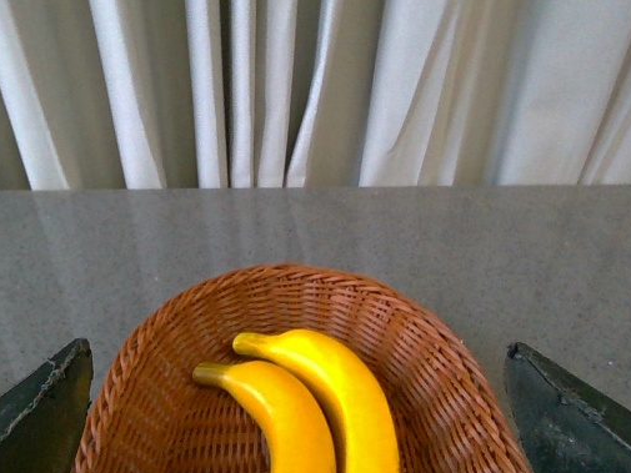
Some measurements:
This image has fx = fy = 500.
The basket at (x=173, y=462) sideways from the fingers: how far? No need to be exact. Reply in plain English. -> The off-center distance of the basket at (x=173, y=462) from the gripper centerline is 6 cm left.
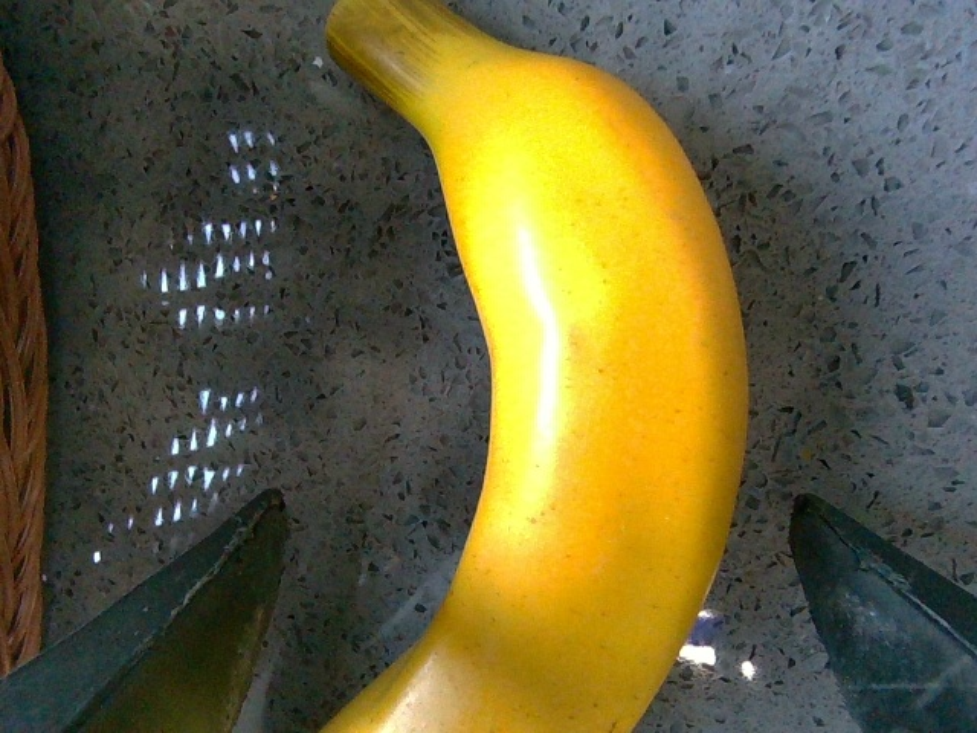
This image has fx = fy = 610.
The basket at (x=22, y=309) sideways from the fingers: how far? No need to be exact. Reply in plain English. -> The off-center distance of the basket at (x=22, y=309) from the gripper centerline is 10 cm left.
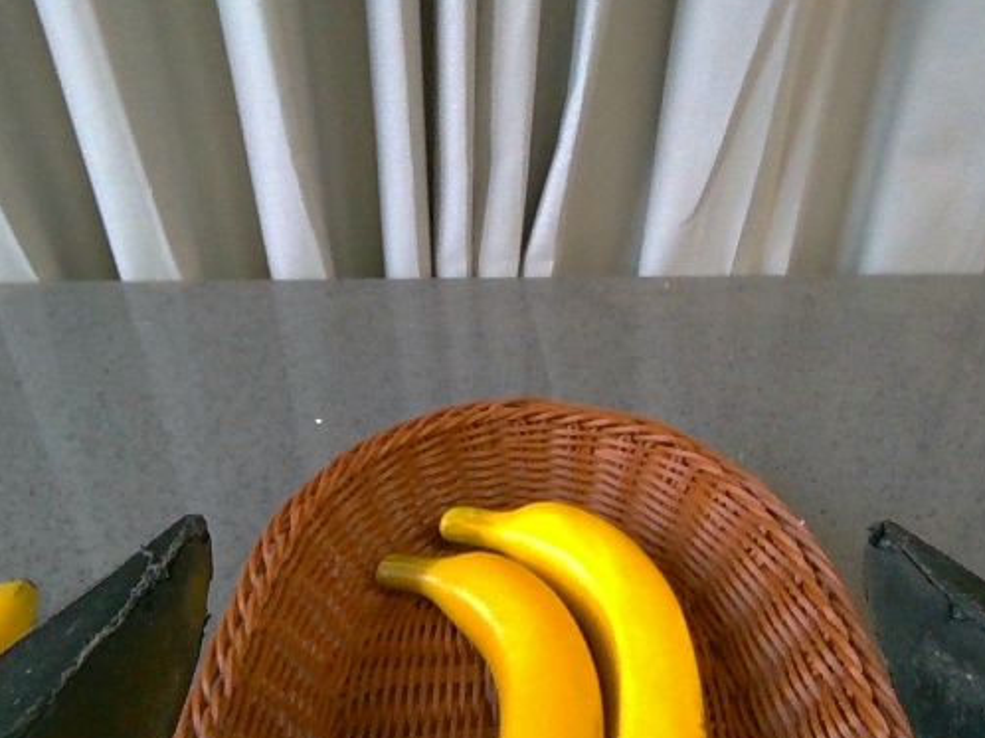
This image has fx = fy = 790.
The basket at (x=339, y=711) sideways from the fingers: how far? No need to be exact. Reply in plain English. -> The off-center distance of the basket at (x=339, y=711) from the gripper centerline is 6 cm left.
